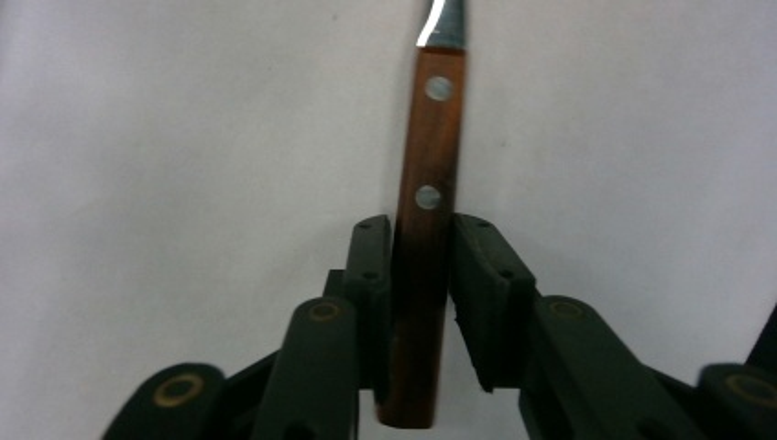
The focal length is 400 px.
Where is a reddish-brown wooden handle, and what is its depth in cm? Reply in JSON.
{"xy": [418, 259], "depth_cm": 9.0}
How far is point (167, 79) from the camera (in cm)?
10.6
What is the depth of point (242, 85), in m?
0.11
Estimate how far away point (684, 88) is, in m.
0.11
